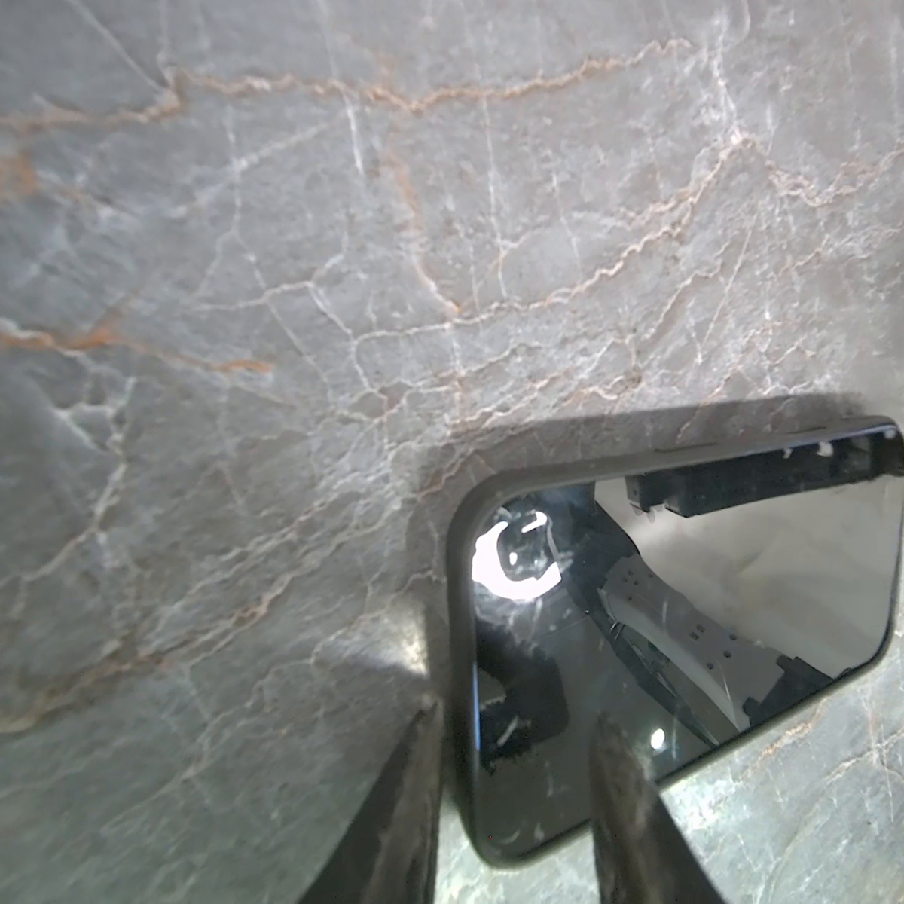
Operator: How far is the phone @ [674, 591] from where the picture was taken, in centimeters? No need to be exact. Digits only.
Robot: 11
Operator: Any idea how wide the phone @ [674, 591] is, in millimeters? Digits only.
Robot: 72
